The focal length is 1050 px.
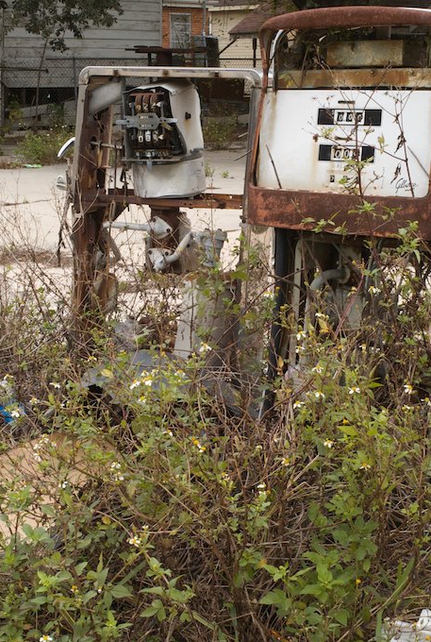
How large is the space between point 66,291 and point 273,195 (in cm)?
302

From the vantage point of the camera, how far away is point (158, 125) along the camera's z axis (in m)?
4.41

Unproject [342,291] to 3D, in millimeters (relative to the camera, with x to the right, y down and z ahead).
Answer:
(481, -112, 3967)

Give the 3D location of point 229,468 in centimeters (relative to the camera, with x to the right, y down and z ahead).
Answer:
(4, 41, 297)

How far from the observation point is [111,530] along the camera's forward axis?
2.89 m

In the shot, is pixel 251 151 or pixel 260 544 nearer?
pixel 260 544

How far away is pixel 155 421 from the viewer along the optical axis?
296 centimetres

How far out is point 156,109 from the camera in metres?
4.40

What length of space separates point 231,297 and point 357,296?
0.46 m

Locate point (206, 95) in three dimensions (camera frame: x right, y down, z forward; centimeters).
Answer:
(-19, -462, 2161)

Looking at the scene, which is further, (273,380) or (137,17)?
(137,17)

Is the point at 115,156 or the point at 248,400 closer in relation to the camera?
the point at 248,400

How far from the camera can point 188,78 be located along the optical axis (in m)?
4.38

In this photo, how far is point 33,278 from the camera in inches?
210

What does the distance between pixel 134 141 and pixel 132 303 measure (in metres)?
0.71

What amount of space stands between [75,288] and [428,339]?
178cm

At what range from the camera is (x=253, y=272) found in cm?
389

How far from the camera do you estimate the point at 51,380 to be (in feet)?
14.1

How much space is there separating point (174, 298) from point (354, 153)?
3.62 ft

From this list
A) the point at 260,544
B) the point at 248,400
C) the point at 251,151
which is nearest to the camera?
the point at 260,544

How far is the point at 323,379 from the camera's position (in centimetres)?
295

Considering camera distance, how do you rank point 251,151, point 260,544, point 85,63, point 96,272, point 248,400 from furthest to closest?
point 85,63 → point 96,272 → point 251,151 → point 248,400 → point 260,544

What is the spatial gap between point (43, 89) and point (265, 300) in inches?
827
